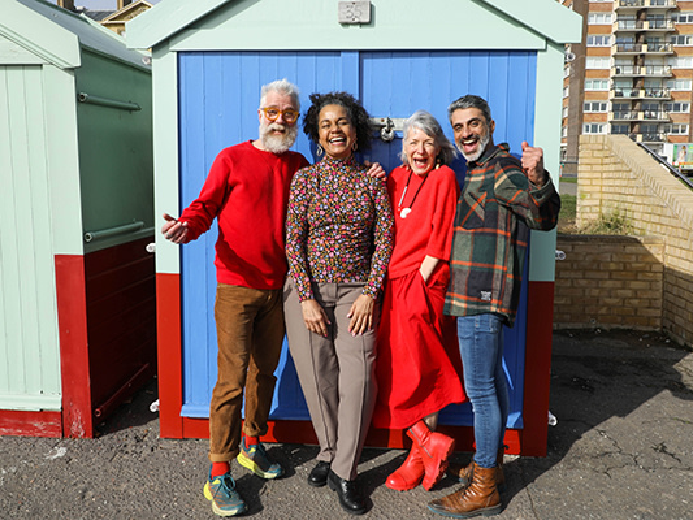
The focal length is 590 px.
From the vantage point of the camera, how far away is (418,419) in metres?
3.32

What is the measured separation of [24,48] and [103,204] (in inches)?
41.9

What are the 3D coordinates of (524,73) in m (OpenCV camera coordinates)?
(1.08, -1.13, 3.53)

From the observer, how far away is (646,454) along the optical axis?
3.84 meters

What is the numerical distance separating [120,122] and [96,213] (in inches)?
30.4

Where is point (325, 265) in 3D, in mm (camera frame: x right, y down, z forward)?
(-111, 31, 3157)

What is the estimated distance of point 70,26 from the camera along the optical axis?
424cm

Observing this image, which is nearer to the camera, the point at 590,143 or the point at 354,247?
the point at 354,247

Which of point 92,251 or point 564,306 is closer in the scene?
point 92,251

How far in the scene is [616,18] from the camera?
206 ft

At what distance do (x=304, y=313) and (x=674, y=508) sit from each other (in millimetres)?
2292

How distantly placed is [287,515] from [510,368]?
64.6 inches

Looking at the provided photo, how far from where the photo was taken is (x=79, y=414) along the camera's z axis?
3.94 metres

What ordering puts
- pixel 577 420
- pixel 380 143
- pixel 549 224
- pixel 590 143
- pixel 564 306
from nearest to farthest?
pixel 549 224, pixel 380 143, pixel 577 420, pixel 564 306, pixel 590 143

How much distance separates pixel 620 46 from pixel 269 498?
235 feet

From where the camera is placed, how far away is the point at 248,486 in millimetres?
3430

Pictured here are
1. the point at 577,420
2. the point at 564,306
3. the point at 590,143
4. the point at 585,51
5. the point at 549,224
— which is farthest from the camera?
the point at 585,51

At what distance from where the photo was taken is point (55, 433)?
3967 millimetres

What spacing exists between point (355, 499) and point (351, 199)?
5.30ft

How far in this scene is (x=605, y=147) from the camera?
8585 mm

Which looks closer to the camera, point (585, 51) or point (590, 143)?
point (590, 143)

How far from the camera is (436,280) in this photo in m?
3.20

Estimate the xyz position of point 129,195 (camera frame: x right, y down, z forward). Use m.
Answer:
(-1.64, -0.49, 4.47)
